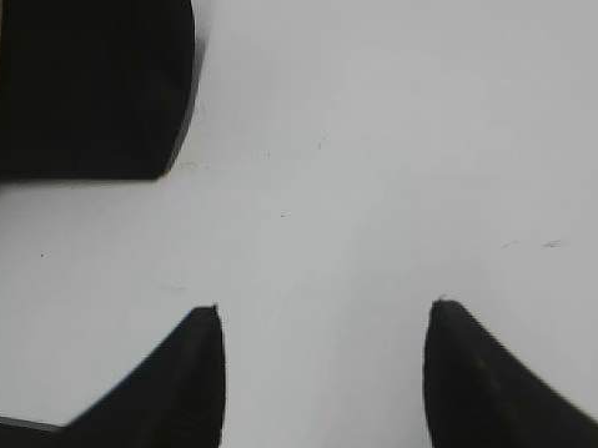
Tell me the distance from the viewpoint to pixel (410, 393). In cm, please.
32.4 centimeters
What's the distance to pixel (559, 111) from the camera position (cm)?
43.1 centimeters
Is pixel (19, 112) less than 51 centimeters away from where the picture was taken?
Yes
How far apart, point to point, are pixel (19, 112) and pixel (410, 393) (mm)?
292 millimeters
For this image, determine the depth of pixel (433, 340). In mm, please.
110 millimeters
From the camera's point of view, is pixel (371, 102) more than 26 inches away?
No
